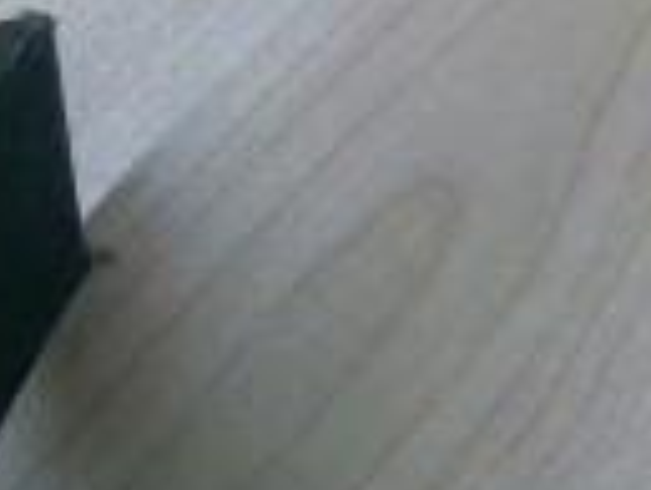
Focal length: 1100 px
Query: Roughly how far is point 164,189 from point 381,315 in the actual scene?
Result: Just about 2.4 cm.
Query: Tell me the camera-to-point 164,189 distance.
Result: 10.4 cm from the camera.
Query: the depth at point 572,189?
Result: About 10.1 cm.
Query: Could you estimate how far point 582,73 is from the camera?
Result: I'd say 10.4 cm.
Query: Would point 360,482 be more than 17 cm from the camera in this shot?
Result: no
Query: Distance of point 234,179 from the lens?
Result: Depth: 10.4 cm.
